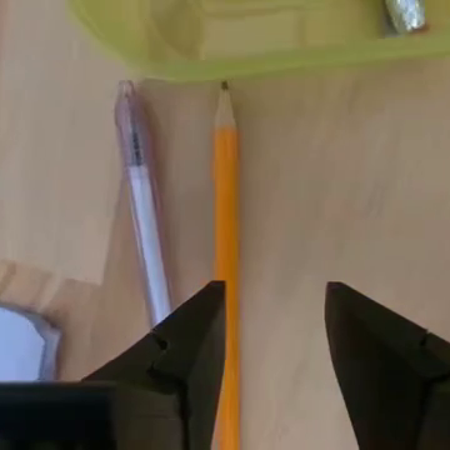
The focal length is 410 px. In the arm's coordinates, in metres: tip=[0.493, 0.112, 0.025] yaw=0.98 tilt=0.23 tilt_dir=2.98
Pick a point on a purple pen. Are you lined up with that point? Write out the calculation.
Purple pen: at (141, 214)
Going straight down, the gripper lands at: (282, 273)
Gap right in the picture ≈ -0.045 m
Gap up in the picture ≈ 0.019 m
Picture right, in the arm's axes = (cos(yaw), sin(yaw)) = (cos(0.98), sin(0.98)) = (0.557, 0.830)
Picture up, in the arm's axes = (-sin(yaw), cos(yaw)) = (-0.830, 0.557)
Move = gap right * picture right + gap up * picture up = -0.045 * (0.557, 0.830) + 0.019 * (-0.830, 0.557) = (-0.041, -0.027) m
New position = tip + move = (0.493, 0.112) + (-0.041, -0.027) = (0.452, 0.085) m
Length of the move = sqrt((-0.041)^2 + (-0.027)^2) = 0.049 m
Lined up (within 0.02 m)? 0.049 >= 0.02, so no
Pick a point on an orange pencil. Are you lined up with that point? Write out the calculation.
Orange pencil: at (225, 214)
Going straight down, the gripper lands at: (282, 273)
Gap right in the picture ≈ -0.018 m
Gap up in the picture ≈ 0.019 m
Picture right, in the arm's axes = (cos(yaw), sin(yaw)) = (cos(0.98), sin(0.98)) = (0.557, 0.830)
Picture up, in the arm's axes = (-sin(yaw), cos(yaw)) = (-0.830, 0.557)
Move = gap right * picture right + gap up * picture up = -0.018 * (0.557, 0.830) + 0.019 * (-0.830, 0.557) = (-0.026, -0.004) m
New position = tip + move = (0.493, 0.112) + (-0.026, -0.004) = (0.467, 0.108) m
Length of the move = sqrt((-0.026)^2 + (-0.004)^2) = 0.026 m
Lined up (within 0.02 m)? 0.026 >= 0.02, so no
